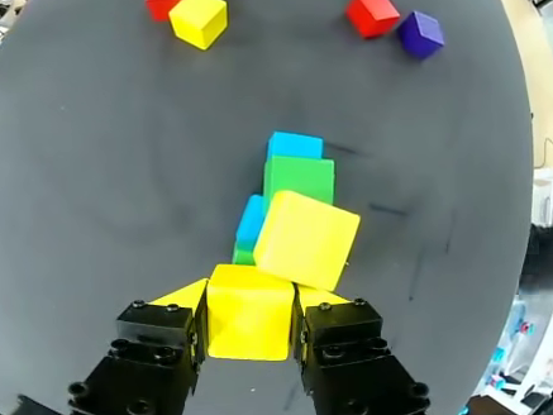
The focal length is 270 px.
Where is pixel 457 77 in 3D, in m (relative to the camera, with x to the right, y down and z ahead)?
(0.191, -0.128, 0.206)

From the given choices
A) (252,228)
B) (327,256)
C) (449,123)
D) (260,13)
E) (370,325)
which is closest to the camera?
(370,325)

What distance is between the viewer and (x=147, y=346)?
0.194 feet

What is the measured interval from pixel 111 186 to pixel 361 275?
19.4 centimetres

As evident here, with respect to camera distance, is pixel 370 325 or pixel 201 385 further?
pixel 201 385

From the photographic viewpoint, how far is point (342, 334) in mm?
67

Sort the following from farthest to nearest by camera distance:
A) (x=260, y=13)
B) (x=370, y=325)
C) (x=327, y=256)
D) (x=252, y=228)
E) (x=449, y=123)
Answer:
(x=449, y=123) > (x=260, y=13) > (x=252, y=228) > (x=327, y=256) > (x=370, y=325)

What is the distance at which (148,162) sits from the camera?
16.7 centimetres

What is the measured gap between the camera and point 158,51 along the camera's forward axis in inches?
6.44

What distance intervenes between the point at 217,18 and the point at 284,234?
0.154 metres

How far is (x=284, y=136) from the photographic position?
0.150 m

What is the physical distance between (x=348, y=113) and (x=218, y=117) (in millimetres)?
96

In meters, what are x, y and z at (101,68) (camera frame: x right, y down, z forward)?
(-0.137, -0.107, 0.156)

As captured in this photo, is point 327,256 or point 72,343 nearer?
point 327,256

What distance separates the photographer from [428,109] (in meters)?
0.200

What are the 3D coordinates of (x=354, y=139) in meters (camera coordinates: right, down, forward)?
(0.059, -0.049, 0.189)

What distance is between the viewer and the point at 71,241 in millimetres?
158

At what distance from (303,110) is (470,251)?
8.28 inches

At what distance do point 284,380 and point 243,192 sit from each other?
0.156 metres

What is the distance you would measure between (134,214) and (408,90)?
239mm

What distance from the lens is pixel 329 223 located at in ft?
0.309

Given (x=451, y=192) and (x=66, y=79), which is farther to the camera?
(x=451, y=192)

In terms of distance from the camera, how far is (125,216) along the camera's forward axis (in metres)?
0.165
